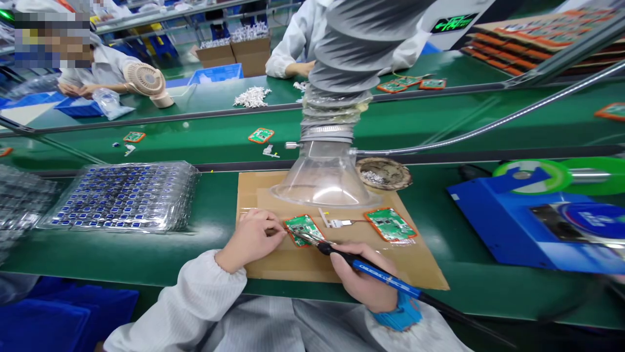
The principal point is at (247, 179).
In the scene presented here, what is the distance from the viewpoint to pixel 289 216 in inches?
13.78

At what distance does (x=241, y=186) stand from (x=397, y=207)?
1.160 ft

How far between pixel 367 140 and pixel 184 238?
113.8 centimetres

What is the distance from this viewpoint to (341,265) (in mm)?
225

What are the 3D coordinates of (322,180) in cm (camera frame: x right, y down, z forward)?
(12.0, 0.3, 24.8)

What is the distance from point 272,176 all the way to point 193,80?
1500 millimetres

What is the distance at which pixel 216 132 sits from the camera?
96.5 cm

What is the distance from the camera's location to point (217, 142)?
1.033 m

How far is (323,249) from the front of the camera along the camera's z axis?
25.9 centimetres

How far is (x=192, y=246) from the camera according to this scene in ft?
1.190

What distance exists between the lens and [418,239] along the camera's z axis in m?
0.300

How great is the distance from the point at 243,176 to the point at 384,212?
332mm

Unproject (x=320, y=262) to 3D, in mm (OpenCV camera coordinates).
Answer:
(140, 212, 299)

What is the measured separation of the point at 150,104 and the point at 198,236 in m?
0.902

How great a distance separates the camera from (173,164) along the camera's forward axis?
16.67 inches

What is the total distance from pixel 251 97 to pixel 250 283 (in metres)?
0.771

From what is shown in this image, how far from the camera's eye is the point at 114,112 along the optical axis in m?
0.722

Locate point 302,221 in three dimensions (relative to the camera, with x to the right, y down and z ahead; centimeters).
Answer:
(11.9, 12.3, 33.8)
